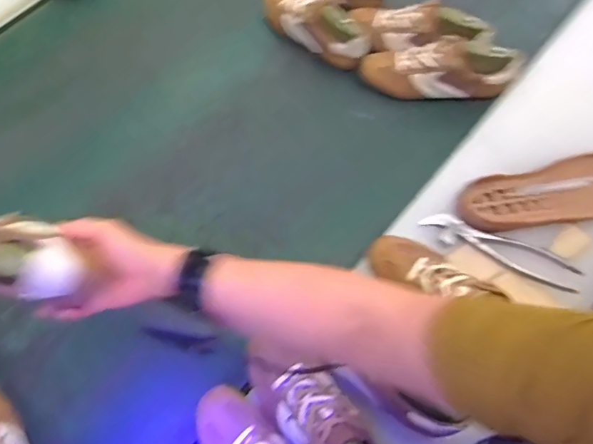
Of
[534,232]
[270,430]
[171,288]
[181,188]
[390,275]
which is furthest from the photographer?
[181,188]

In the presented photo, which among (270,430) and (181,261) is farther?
(270,430)

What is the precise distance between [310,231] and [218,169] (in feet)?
0.65

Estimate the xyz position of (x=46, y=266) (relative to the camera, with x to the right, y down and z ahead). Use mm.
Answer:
(-225, 41, 377)

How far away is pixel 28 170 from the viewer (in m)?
0.77

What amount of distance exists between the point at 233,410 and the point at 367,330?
216mm

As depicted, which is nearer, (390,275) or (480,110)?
(390,275)

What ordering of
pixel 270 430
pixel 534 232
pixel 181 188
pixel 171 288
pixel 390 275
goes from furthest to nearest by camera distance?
pixel 181 188 > pixel 534 232 > pixel 390 275 > pixel 270 430 > pixel 171 288

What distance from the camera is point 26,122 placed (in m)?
0.80

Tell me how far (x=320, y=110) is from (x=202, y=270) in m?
0.49

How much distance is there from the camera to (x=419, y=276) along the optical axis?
0.58m

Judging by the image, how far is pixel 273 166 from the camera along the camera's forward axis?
81.8 centimetres

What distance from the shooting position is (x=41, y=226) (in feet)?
1.42

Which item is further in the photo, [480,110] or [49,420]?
[480,110]

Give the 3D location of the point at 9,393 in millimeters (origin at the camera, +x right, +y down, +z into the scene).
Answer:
(-389, 234, 566)

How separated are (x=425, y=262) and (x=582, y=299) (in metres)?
0.20

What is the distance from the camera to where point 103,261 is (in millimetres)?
422

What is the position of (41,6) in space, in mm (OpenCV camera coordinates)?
(-572, -488, 908)

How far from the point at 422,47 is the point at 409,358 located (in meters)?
0.60

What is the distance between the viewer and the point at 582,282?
25.47 inches

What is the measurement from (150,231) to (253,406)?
0.35m

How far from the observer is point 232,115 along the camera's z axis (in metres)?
0.82

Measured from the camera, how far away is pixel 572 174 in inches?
27.77
